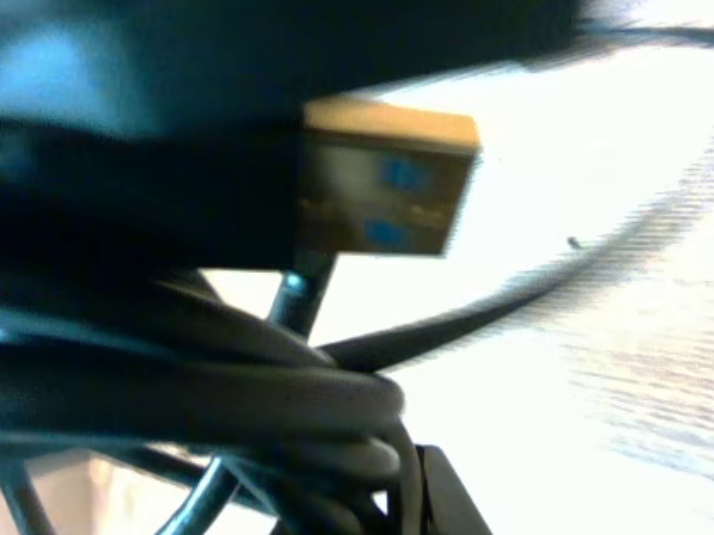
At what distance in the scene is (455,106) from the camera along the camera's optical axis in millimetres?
265

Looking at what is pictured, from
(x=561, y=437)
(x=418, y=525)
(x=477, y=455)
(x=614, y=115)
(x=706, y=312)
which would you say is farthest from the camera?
(x=477, y=455)

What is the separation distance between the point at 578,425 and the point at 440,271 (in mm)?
96

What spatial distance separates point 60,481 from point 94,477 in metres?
0.059

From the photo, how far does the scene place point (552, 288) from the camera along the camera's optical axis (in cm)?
22.8

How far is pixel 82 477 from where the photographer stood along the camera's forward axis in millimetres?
825

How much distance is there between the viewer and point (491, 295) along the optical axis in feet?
0.828

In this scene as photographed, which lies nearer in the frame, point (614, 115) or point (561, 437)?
point (614, 115)

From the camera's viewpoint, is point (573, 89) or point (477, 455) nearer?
point (573, 89)

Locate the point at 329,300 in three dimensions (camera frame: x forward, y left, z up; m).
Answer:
(0.347, 0.016, -0.021)

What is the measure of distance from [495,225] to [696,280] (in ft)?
0.289

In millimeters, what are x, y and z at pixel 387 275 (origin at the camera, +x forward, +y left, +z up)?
(306, -18, -4)

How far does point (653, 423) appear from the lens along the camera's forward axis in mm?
198

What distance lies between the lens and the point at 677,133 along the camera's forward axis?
18.9cm

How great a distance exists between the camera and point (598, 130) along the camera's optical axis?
0.691 feet

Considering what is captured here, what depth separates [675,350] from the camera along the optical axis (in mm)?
191

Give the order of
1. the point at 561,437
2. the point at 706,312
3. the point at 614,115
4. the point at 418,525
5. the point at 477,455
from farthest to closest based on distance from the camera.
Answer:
the point at 477,455 → the point at 561,437 → the point at 614,115 → the point at 706,312 → the point at 418,525

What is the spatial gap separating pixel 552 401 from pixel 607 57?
0.140 m

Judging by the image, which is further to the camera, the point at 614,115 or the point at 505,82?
the point at 505,82

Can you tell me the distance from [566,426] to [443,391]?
6.8 centimetres

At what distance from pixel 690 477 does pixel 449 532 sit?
6.73 inches

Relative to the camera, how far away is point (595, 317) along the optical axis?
21.4 centimetres

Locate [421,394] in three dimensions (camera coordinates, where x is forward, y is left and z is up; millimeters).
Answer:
(291, -35, -67)
